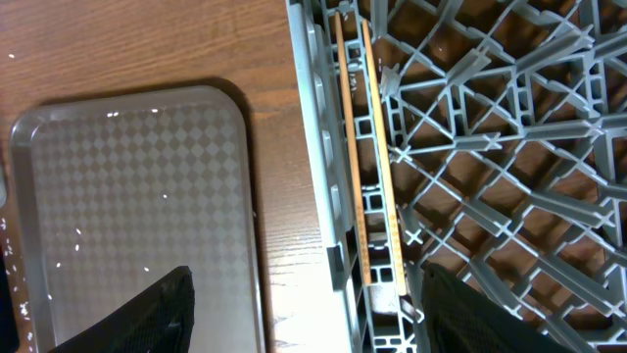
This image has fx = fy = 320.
| fingertip distance (the thin wooden chopstick @ column 364, row 256) | 196 millimeters |
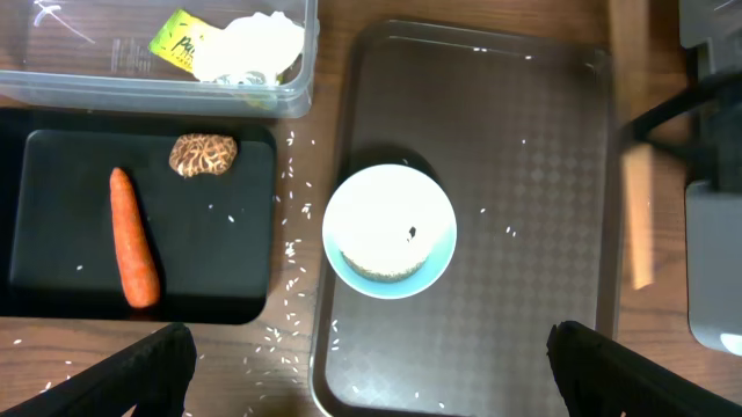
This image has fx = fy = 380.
| fingertip distance (the black tray @ column 63, row 148) | 427 millimeters |
